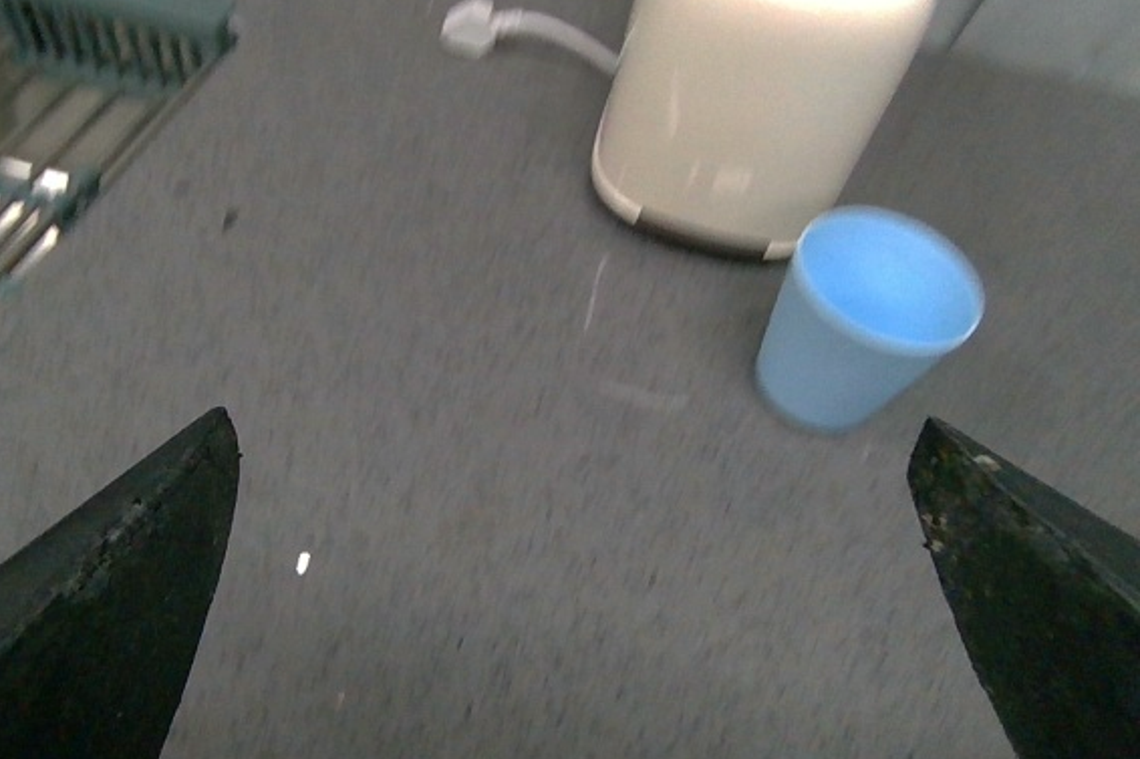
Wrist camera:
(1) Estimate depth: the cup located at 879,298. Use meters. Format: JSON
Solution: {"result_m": 0.384}
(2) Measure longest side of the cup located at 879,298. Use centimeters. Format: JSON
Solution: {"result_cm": 10.5}
